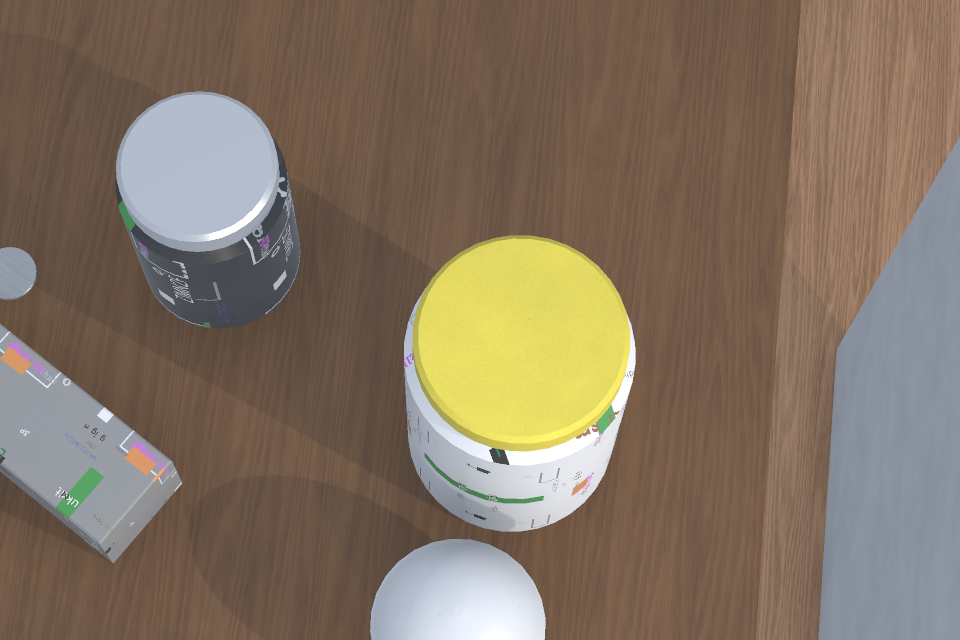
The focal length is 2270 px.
**Out of the spot at (x=406, y=452) and the jar at (x=516, y=381), which one is the farther away?**
the spot at (x=406, y=452)

**Which is nearer in depth, the spot at (x=615, y=422) or the spot at (x=710, y=9)?**
Closer: the spot at (x=615, y=422)

**How far would I have to move to get from the jar at (x=516, y=381) to the spot at (x=136, y=169) in a straight line? Measure in inches.**
The distance is about 6.6 inches.

**What depth does the camera see the spot at (x=186, y=293) at? Measure in inches.**
I'd estimate 34.9 inches.

